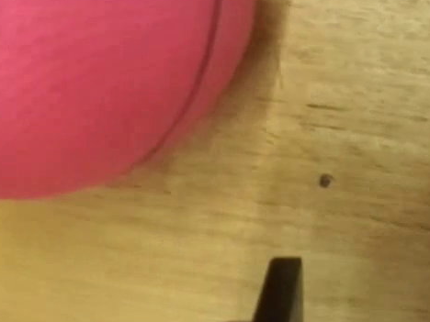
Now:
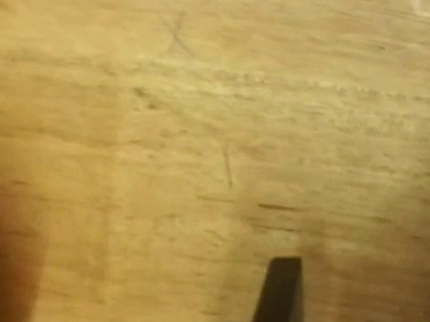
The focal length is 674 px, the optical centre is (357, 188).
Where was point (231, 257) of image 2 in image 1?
[282, 152]
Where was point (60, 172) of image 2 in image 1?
hidden
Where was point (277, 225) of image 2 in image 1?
[323, 123]
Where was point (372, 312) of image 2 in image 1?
[409, 203]
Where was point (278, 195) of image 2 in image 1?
[325, 96]
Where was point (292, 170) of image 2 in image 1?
[338, 72]
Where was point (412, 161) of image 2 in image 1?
out of view
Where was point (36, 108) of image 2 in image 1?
hidden
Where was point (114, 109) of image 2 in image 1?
hidden
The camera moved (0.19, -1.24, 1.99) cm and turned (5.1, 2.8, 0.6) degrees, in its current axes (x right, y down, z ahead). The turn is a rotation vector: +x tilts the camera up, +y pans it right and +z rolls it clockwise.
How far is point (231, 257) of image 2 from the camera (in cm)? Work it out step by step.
In image 1: (282, 152)
Lens distortion: small
Without the rotation = (282, 152) rotated by (-5.1, -2.8, -0.6) degrees = (248, 213)
Parallax in y = 213 - 257 = -44 px
Pixels from centre = 213 - 188 = 25 px
Depth = (focal length × move down - pixels from centre × move ahead) / parallax = (674 × (-1.24) - 25 × 1.99) / (-44) = (-835.76 - 49.75) / (-44) = -885.51 / (-44) = 20.1 cm
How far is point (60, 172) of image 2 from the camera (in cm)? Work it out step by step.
In image 1: hidden, so can't triangulate
Estimated depth ≈ 20.5 cm
